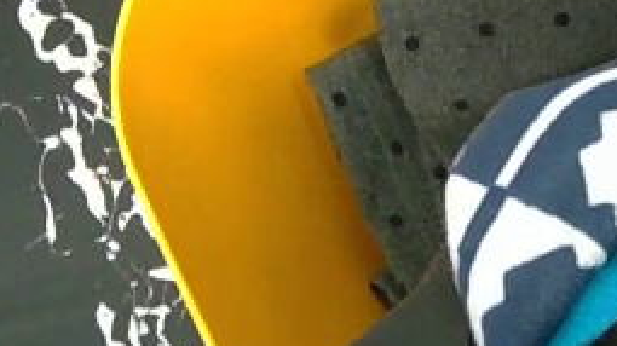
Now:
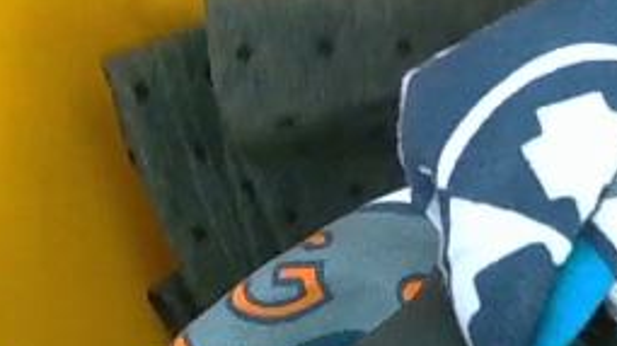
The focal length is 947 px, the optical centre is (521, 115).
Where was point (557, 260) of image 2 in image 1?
moved
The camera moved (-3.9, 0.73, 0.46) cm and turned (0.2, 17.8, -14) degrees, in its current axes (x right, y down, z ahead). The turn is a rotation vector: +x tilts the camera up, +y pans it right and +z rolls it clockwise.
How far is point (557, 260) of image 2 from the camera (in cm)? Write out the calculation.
Same point in image 1: it moved, so can't triangulate
Depth: about 8.3 cm
